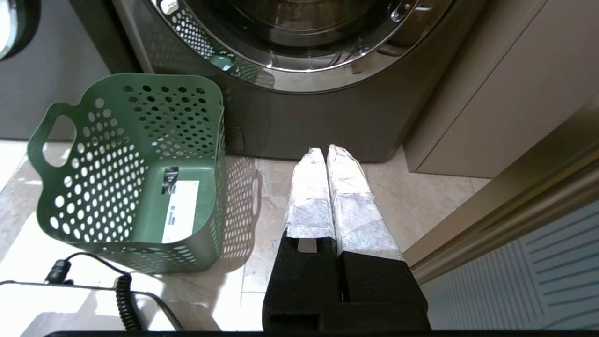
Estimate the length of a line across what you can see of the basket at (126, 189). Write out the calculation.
True size ~ 39.1 cm
Edge pixels: (126, 74), (126, 265)
Size in pixels = 265 - 74 = 191 px
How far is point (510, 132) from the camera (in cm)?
75.0
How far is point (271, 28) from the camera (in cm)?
56.2
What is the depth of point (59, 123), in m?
0.81
